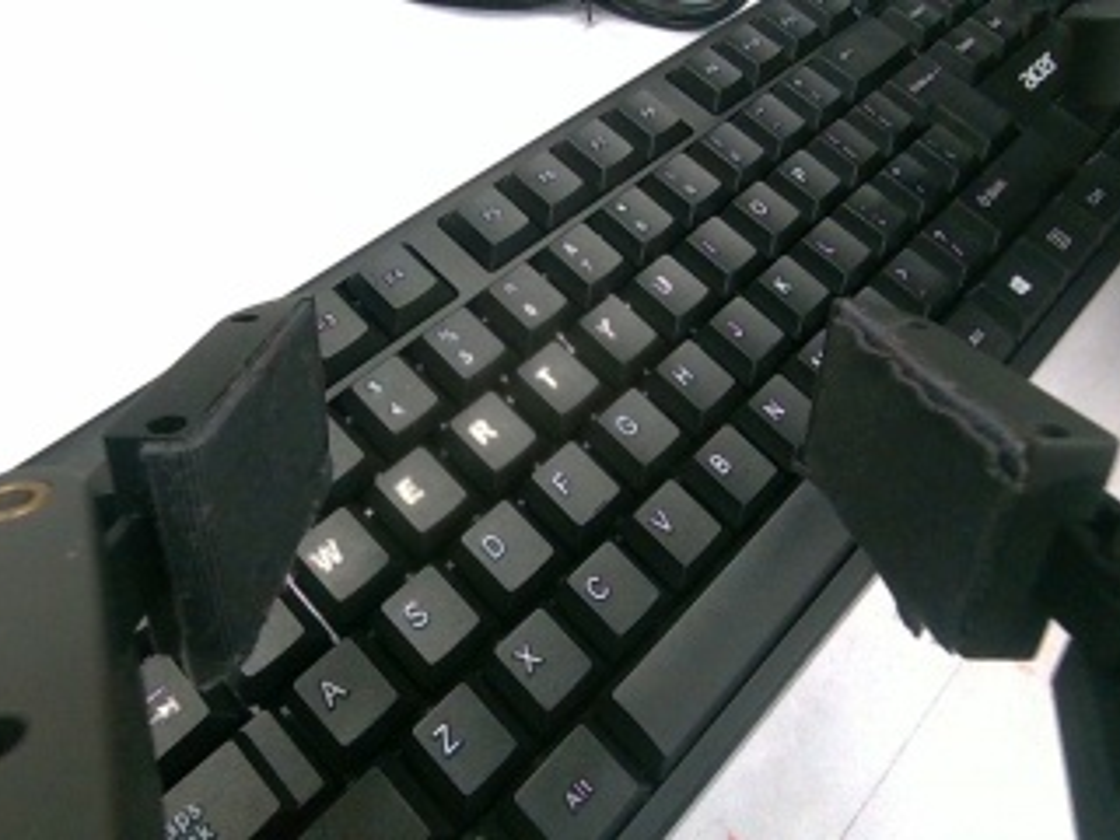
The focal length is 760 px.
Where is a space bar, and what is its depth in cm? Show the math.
Position in the image: (670, 694)
Endpoints: (697, 601), (760, 657)
Size in pixels = sqrt((760 - 697)^2 + (657 - 601)^2) = 84 px
Physical size: about 1.5 cm
Distance = focal length * physical size / size in pixels = 760 * 1.5 / 84 = 13.6 cm
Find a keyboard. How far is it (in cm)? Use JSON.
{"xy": [582, 572], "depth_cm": 14.2}
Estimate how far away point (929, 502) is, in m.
0.084
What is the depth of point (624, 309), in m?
0.170
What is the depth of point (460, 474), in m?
0.150
